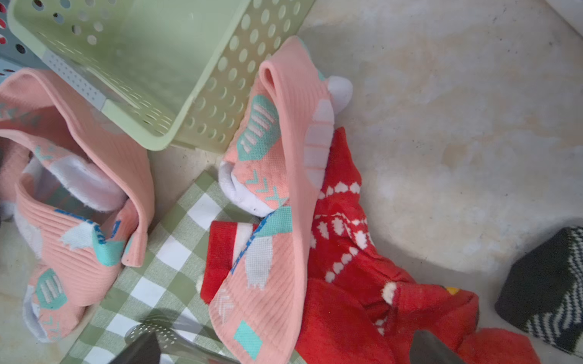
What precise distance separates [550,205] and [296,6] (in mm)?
226

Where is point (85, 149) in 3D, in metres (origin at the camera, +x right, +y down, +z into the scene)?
(-0.168, -0.024, 0.207)

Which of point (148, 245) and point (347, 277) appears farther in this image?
point (148, 245)

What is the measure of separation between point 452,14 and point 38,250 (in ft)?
1.284

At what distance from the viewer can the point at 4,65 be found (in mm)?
242

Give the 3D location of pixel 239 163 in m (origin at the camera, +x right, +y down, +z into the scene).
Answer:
(-0.041, -0.013, 0.200)

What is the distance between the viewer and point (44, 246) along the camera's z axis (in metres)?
0.220

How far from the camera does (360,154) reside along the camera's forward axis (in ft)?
0.701

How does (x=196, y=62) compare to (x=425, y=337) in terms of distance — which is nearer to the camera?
(x=425, y=337)

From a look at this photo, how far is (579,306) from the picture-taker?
16.0cm

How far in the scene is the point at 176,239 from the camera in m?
0.230

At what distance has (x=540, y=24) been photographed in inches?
7.39

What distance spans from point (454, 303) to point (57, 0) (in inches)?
15.56

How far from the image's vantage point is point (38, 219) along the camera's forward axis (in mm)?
215

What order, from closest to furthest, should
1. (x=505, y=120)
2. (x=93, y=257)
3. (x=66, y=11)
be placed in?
(x=505, y=120) → (x=93, y=257) → (x=66, y=11)

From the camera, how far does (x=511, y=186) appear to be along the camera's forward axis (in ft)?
0.607

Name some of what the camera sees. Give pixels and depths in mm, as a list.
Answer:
- striped sock [581,296]: 160 mm
- red printed sock [353,264]: 199 mm

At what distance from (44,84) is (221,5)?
16.5cm
